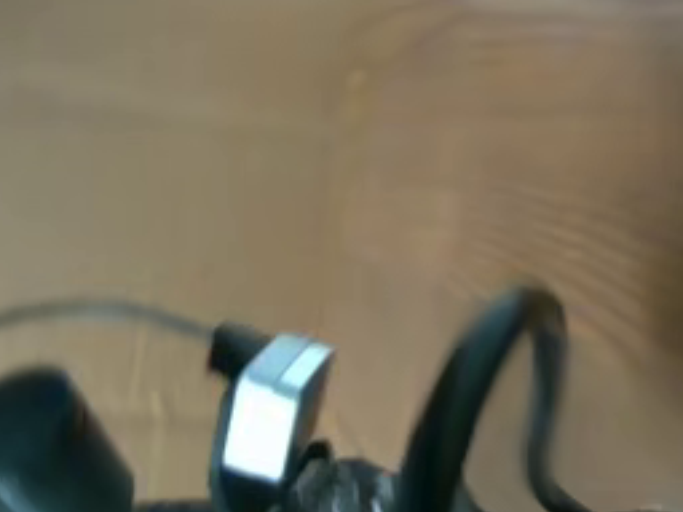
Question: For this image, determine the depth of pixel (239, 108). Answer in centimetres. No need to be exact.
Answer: 103

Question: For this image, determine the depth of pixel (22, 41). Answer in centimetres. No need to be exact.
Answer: 96

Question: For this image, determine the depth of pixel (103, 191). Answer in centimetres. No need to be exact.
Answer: 101

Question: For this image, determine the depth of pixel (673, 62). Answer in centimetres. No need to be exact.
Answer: 47

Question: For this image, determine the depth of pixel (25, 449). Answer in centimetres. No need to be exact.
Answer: 33

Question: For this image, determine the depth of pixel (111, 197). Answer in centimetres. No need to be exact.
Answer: 101

